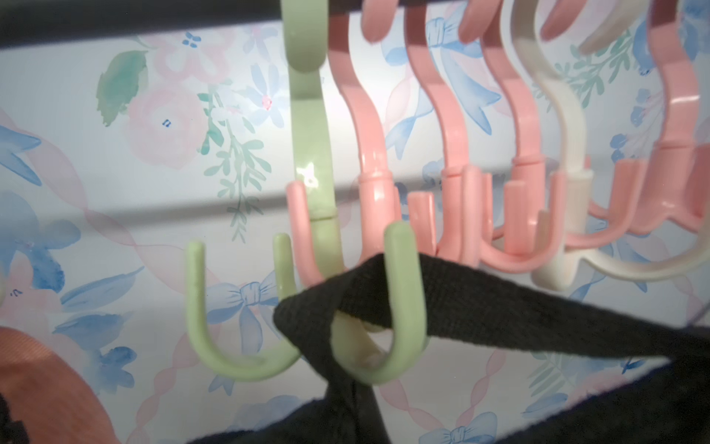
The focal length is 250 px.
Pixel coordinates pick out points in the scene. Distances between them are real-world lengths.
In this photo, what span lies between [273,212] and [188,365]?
9.05 inches

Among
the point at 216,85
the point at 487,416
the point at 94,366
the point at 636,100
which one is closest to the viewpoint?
the point at 216,85

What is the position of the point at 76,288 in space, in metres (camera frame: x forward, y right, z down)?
(0.300, -0.332, 0.070)

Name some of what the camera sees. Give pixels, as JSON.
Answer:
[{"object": "pale green hook", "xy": [403, 308]}]

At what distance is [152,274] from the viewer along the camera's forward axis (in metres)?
0.311

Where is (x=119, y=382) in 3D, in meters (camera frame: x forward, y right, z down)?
(0.328, -0.305, 0.193)

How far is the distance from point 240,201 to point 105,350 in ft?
0.822

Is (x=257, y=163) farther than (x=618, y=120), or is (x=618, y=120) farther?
(x=618, y=120)

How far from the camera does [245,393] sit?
1.174 feet

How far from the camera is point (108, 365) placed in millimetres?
322

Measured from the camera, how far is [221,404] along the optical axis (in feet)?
1.165

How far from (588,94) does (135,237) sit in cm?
62.1

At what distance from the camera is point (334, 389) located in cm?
7.3

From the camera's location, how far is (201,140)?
29.5 cm

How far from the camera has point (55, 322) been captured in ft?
0.995

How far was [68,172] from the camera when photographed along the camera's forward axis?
280 millimetres

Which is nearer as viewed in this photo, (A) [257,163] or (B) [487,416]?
(A) [257,163]

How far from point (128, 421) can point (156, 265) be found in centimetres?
21.6
